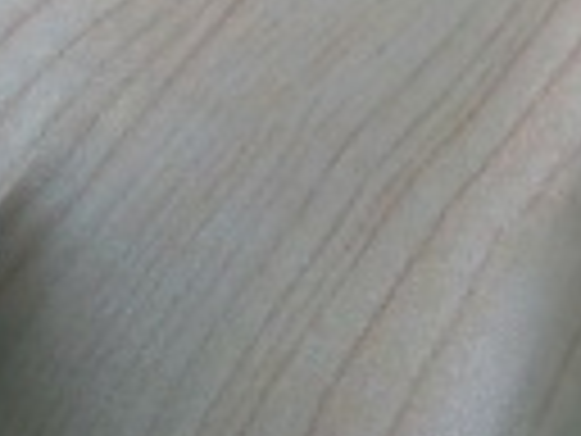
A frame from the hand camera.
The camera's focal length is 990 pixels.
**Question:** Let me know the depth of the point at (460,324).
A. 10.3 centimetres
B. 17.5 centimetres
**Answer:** A.

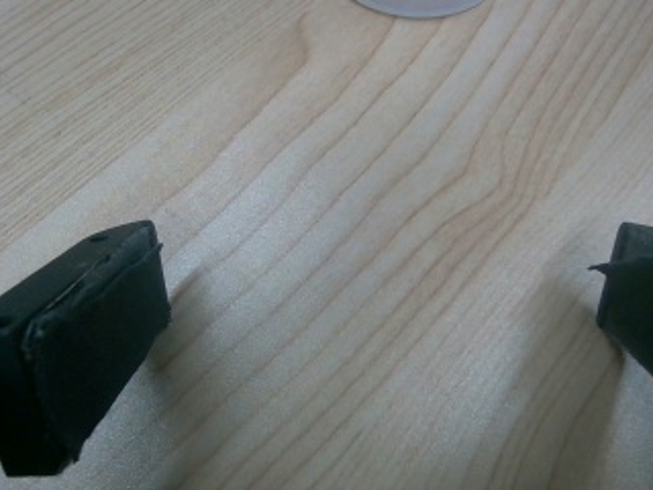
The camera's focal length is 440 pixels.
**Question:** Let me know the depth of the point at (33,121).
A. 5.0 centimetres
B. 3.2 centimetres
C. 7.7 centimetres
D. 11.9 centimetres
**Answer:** D.

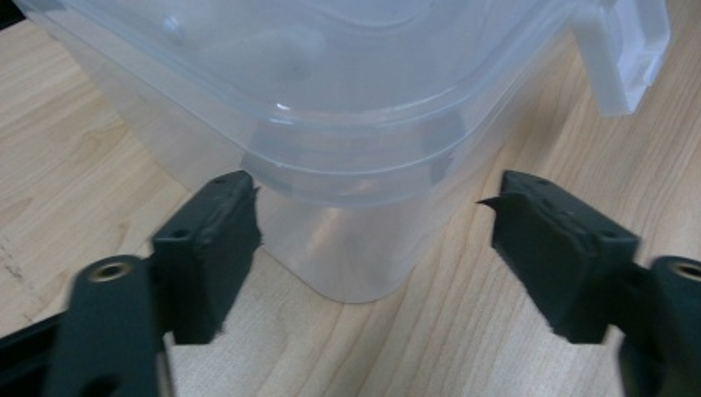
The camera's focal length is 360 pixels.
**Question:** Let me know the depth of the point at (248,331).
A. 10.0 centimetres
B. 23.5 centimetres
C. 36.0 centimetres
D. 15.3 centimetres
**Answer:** D.

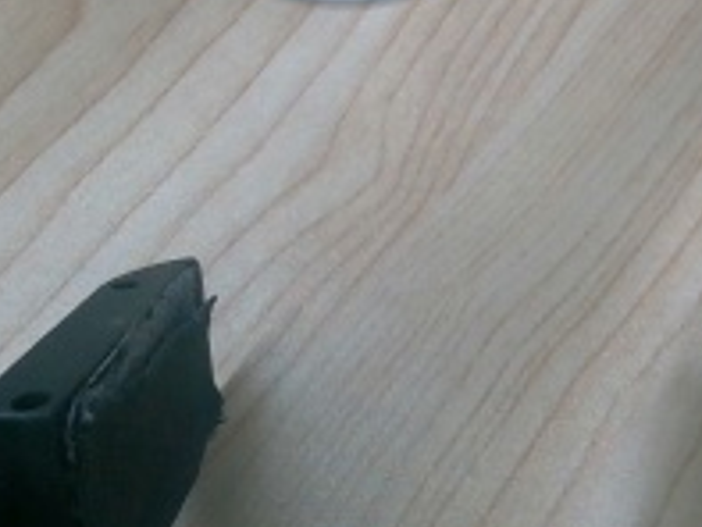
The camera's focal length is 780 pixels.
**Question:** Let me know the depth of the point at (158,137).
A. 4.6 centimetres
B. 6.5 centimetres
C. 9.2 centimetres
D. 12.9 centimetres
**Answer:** D.

